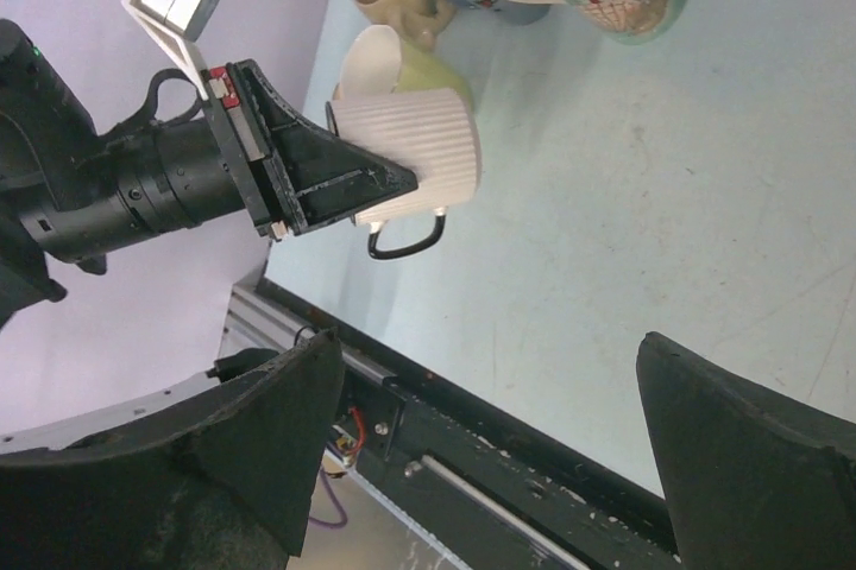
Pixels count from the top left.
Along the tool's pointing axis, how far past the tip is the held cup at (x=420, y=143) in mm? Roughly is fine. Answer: 208 mm.
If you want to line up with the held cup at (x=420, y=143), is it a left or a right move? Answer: Left.
